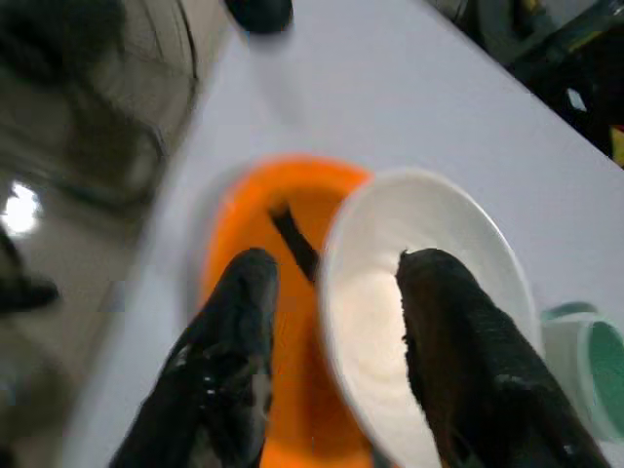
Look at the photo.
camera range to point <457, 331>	3 inches
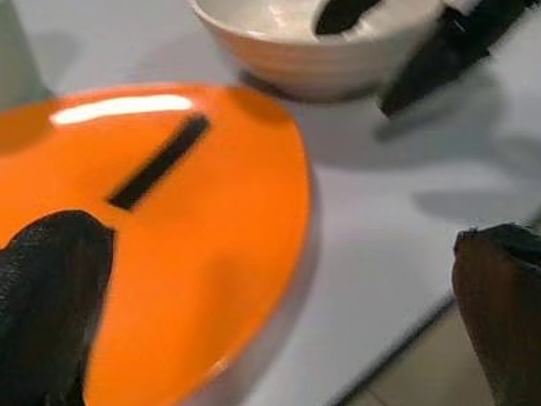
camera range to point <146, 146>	12 inches
